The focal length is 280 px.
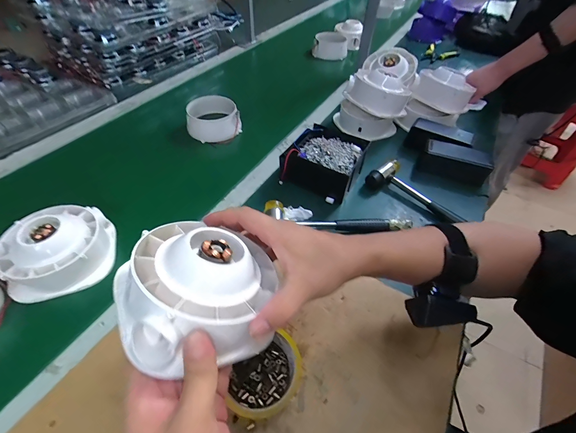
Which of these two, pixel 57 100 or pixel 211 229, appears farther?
pixel 57 100

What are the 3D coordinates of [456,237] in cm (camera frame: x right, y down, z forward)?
(17.7, 2.2, 29.4)

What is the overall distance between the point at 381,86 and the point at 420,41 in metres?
0.801

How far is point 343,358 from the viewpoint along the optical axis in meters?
0.348

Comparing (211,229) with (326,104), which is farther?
(326,104)

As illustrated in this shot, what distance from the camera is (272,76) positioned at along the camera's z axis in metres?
1.101

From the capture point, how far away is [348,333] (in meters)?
0.371

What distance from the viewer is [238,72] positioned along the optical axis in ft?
3.536

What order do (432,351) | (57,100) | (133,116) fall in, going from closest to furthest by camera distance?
1. (432,351)
2. (57,100)
3. (133,116)

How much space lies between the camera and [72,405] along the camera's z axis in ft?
1.007

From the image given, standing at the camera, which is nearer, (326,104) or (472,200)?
(472,200)

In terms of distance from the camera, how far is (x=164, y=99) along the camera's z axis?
2.701 ft

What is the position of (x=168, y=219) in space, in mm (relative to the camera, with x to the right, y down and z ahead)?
(-393, 8, 917)

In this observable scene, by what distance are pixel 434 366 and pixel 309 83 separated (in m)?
1.035

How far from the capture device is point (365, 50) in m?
0.877

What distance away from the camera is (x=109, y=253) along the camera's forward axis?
45.2cm

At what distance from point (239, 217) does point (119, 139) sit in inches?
27.46

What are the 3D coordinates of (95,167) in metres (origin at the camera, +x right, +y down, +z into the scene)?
(-0.535, -0.136, 0.776)

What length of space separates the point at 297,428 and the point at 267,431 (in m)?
0.032

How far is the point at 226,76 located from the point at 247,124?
0.648 ft

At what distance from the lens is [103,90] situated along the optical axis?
74.0 cm

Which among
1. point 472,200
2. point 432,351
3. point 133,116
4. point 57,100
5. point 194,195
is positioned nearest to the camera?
point 432,351

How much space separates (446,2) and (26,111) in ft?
4.703
